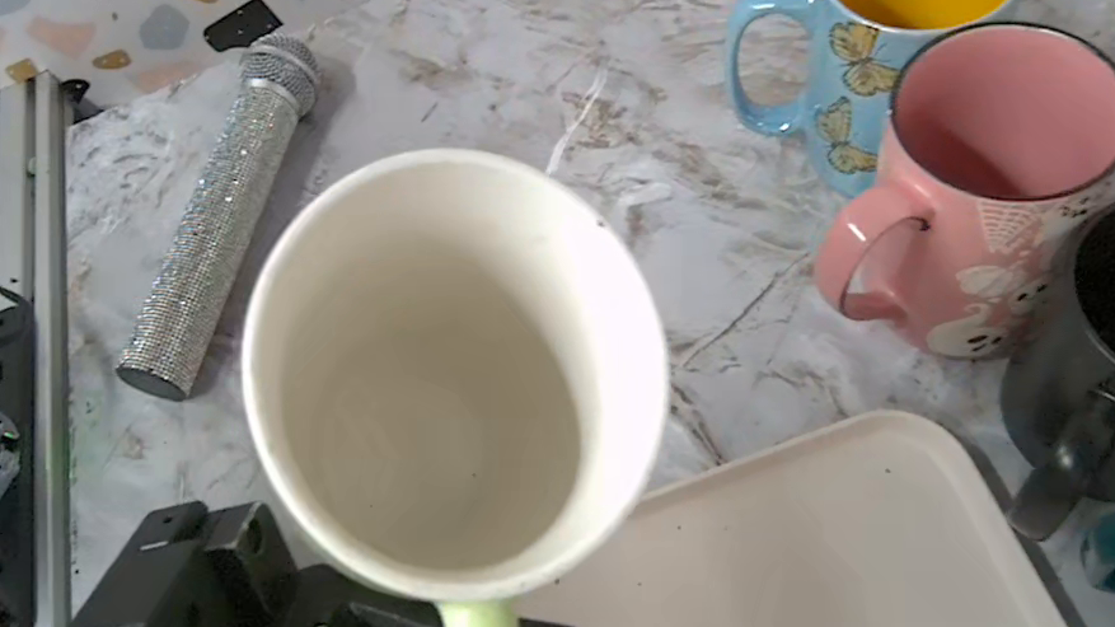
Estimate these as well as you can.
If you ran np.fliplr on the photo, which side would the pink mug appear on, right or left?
left
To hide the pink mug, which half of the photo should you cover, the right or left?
right
